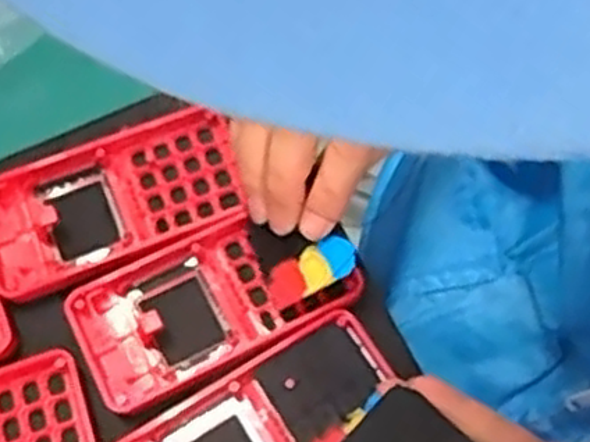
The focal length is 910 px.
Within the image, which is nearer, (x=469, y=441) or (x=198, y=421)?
(x=469, y=441)

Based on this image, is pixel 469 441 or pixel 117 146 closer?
pixel 469 441

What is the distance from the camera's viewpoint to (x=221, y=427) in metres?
0.398

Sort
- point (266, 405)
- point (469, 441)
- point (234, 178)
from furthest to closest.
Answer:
point (234, 178)
point (266, 405)
point (469, 441)

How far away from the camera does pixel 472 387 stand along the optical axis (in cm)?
45.6

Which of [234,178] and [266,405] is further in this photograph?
[234,178]

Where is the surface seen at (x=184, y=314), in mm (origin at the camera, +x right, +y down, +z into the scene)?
(-50, 44, 430)

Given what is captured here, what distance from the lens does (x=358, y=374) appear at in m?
0.392

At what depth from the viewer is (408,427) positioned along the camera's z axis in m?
0.333

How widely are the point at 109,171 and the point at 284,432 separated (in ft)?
0.509

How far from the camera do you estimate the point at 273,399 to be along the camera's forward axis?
15.50 inches

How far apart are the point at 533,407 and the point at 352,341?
107mm

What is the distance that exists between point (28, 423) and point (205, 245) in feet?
0.352

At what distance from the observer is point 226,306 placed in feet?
1.383

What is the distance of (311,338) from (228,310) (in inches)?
1.68

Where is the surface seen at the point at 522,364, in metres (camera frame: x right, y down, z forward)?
(0.114, 0.072, 0.440)

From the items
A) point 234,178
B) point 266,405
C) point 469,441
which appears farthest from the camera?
point 234,178

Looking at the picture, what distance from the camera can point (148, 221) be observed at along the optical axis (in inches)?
17.42

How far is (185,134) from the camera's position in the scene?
18.08 inches

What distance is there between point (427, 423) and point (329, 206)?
0.327 ft

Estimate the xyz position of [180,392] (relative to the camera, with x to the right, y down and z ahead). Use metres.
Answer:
(-0.048, 0.074, 0.401)

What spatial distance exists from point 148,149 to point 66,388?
122mm

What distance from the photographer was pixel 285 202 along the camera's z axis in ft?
1.234
